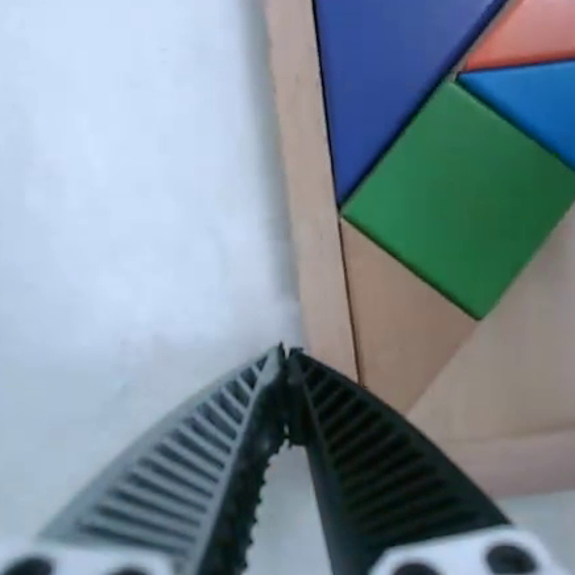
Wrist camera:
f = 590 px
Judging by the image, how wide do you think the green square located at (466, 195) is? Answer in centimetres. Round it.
About 4 centimetres.

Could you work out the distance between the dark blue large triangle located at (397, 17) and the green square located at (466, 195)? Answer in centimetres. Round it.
Roughly 4 centimetres in a straight line.

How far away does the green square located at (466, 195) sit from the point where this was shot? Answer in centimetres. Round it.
The camera is 12 centimetres from the green square located at (466, 195).

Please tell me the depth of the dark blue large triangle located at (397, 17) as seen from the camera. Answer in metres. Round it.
Estimated at 0.13 metres.

